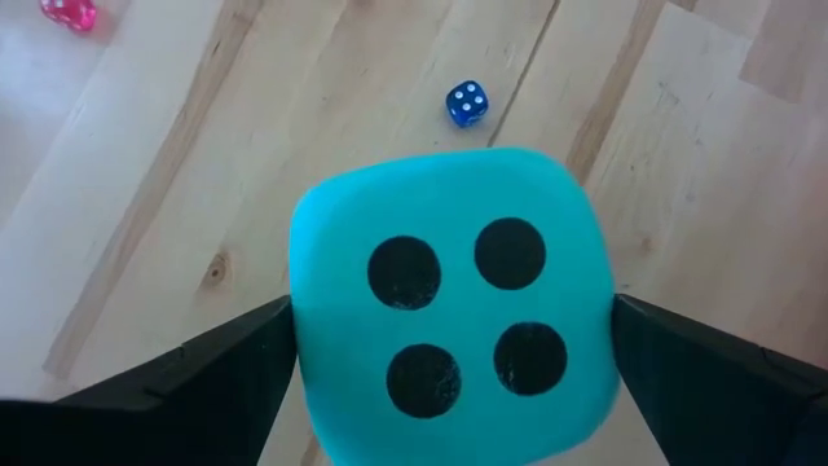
how far do I still have to push forward to be even with the tiny blue die at (467,101)
Answer in meters. No need to be exact. Leave out the unit.
Answer:
0.08
In this image, how far are the gripper's fingertips from the teal die at (453,277)? Answer in meters. No need to be exact. Leave out the unit.
Answer:
0.01
Please tell me how far I should go up or down in the gripper frame to center on the tiny blue die at (467,101). Answer in meters. No need to be exact.
Answer:
up: 0.05
How far do I need to slide sideways to line up with the tiny blue die at (467,101)? Answer in meters. No need to be exact.
Answer:
right: 0.01
